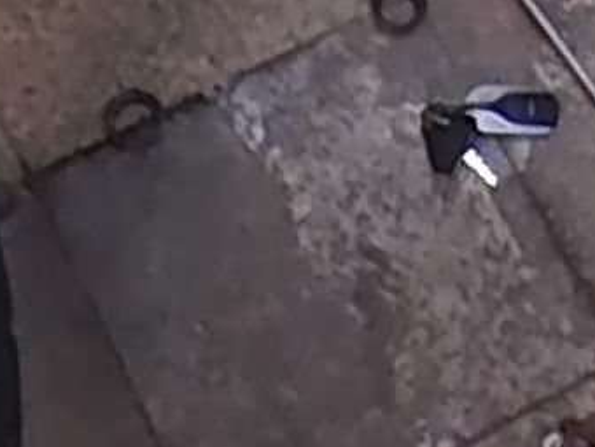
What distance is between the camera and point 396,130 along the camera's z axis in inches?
36.68

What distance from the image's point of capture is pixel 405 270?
91.3cm

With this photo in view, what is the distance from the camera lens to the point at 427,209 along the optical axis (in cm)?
91.9

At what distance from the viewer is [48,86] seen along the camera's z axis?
949 mm

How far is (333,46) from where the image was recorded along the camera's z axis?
953mm

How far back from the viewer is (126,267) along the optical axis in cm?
91.7

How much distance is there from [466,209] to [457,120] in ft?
0.200

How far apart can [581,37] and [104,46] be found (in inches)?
13.12

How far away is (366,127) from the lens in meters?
0.935

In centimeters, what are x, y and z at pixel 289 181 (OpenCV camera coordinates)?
(-0.5, -2.9, 92.7)

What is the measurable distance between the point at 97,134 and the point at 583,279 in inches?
13.58

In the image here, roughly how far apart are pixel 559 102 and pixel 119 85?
0.304m

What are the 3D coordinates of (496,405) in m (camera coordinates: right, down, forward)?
(0.129, 0.118, 0.881)

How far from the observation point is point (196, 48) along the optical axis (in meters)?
0.951

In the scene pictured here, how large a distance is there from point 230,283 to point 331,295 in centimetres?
6.8

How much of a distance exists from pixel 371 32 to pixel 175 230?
0.195 m

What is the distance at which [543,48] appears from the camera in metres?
0.945

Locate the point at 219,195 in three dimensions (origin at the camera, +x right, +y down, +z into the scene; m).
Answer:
(-0.053, -0.019, 0.931)
